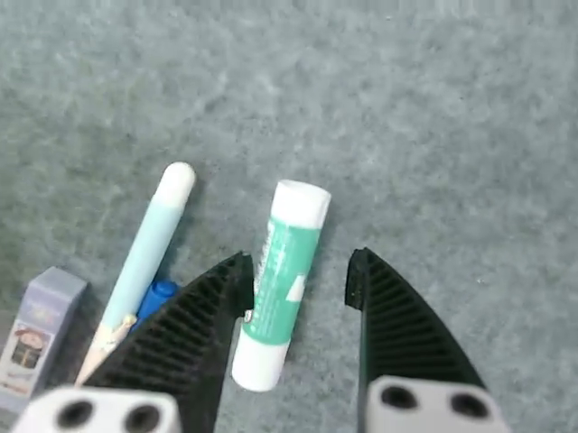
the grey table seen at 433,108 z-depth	14.6 centimetres.
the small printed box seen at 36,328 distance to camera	15.2 centimetres.
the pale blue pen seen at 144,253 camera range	15.0 centimetres.
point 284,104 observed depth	14.5 centimetres.
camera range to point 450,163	15.1 centimetres.
